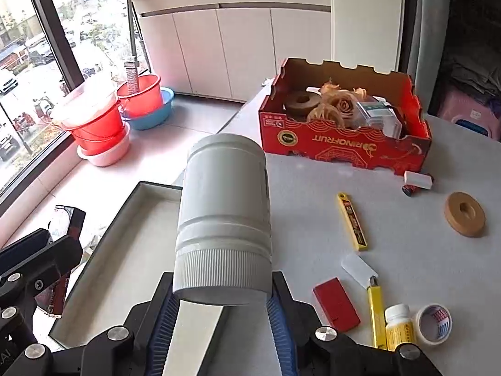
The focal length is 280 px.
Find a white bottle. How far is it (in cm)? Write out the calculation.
Position in the image: (223, 232)
Endpoints: (179, 219), (269, 219)
Size in pixels = 269 - 179 = 90 px
Physical size ≈ 3.6 cm
Distance from the camera = focal length × physical size / size in pixels = 280 × 3.6 / 90 = 11.2 cm
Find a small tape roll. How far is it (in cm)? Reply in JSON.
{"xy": [463, 213], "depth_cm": 33.8}
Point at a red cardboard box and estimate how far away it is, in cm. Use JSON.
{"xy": [364, 146], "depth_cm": 41.1}
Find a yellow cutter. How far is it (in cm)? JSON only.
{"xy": [346, 206], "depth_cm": 39.2}
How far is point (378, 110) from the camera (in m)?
0.426
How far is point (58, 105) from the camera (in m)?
1.243
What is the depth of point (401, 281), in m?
0.311
